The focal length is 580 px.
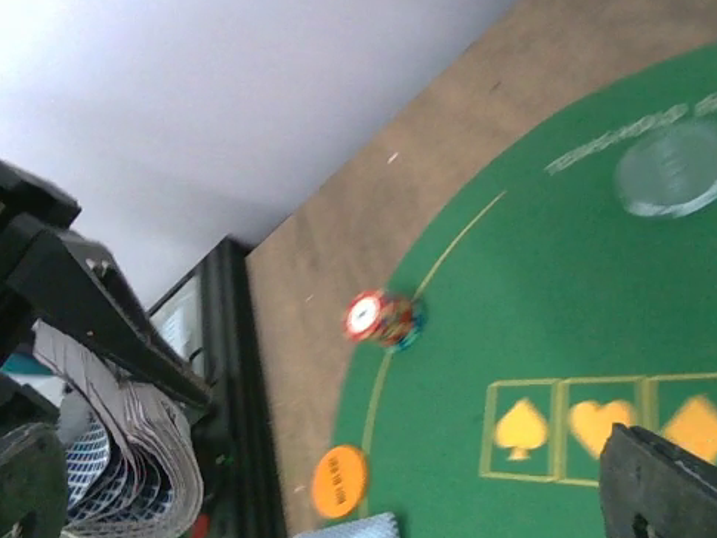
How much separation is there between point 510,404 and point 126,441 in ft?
0.824

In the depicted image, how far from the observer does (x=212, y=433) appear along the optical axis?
52.4 centimetres

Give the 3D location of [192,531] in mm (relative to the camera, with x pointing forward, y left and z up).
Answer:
(471, 136, -216)

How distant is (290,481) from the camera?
44.8cm

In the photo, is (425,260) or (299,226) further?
(299,226)

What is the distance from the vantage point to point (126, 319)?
0.182 metres

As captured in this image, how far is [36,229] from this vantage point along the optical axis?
0.167 m

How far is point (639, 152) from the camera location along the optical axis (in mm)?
360

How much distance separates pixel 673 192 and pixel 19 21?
55.5 centimetres

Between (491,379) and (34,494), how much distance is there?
0.315m

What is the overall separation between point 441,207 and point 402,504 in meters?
0.228

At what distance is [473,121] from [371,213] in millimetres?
121

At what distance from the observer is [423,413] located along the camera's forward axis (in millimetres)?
390

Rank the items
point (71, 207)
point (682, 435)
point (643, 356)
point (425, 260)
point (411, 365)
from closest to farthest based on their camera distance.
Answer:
1. point (71, 207)
2. point (682, 435)
3. point (643, 356)
4. point (411, 365)
5. point (425, 260)

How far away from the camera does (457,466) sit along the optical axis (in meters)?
0.355

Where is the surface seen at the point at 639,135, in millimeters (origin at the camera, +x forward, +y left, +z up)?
(375, -179, 86)

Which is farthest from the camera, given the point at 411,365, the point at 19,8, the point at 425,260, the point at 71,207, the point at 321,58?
the point at 321,58

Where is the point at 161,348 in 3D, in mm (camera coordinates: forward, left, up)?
(209, 72, -29)

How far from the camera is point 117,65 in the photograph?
55.7 centimetres

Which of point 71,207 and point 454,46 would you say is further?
point 454,46

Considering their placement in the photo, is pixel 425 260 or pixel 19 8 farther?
pixel 19 8

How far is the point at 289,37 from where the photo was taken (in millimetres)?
577

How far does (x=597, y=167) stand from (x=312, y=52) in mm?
333
